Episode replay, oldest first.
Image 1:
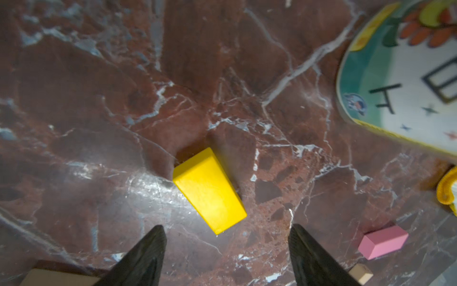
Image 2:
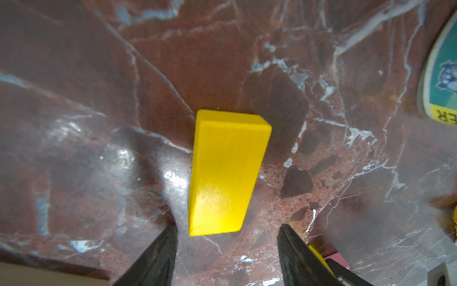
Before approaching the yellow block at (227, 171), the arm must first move 0.0 cm to the left and 4.7 cm up.
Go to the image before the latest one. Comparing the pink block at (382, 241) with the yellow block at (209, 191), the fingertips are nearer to the yellow block.
